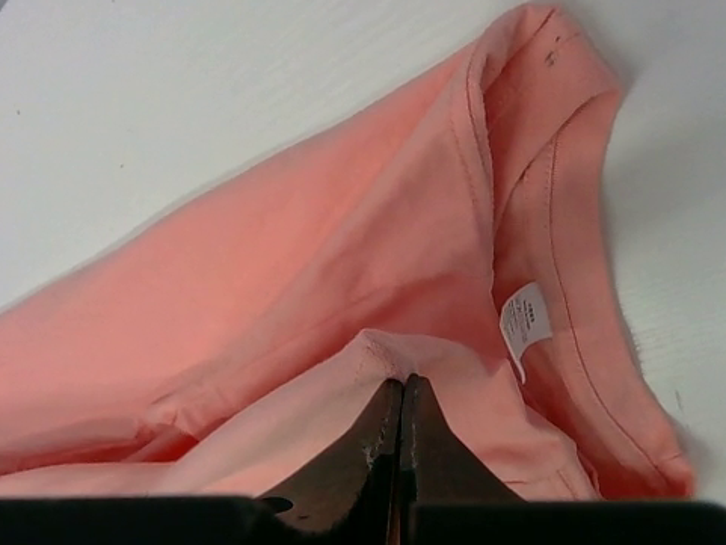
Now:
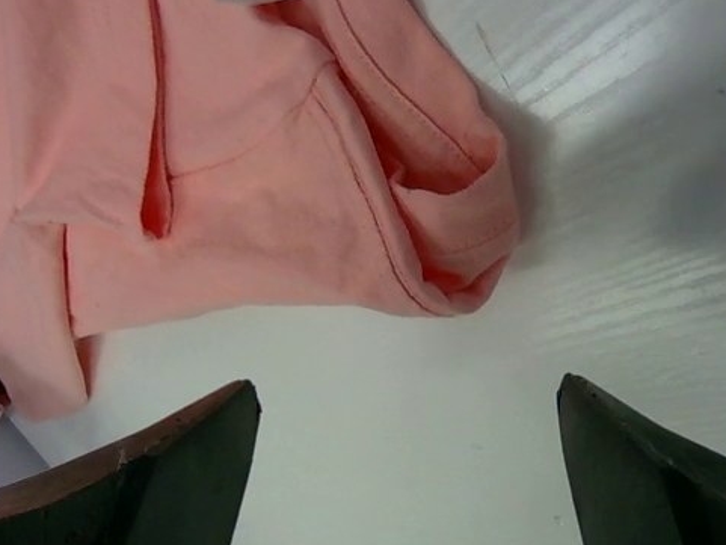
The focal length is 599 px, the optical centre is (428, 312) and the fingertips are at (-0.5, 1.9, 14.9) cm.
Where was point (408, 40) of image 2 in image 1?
[630, 395]
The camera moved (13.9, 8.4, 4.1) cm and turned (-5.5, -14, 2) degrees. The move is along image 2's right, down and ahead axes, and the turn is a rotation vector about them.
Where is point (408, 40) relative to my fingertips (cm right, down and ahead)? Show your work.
Match in image 1: (630, 395)
Lens distortion: small
With the camera's turn undone = (630, 395) rotated by (5.5, 14, -2) degrees = (811, 333)
Disparity in x = 811 - 408 = 403 px
Pixels from centre = 811 - 428 = 383 px
Depth = (focal length * move right - pixels from centre * move ahead) / disparity = (599 * 13.9 - 383 * 4.1) / 403 = (8326.1 - 1570.3) / 403 = 6755.8 / 403 = 16.8 cm
Right of the camera = (x - centre x) * depth / focal length = (408 - 428) * 16.8 / 599 = -0.6 cm
Down from the camera = (y - centre y) * depth / focal length = (40 - 312) * 16.8 / 599 = -7.6 cm
Offset = (right, down, depth) - fingertips = (-0.6, -7.6, 16.8) - (-0.5, 1.9, 14.9) = (-0.1, -9.5, 1.9) cm
Between the fingers? no
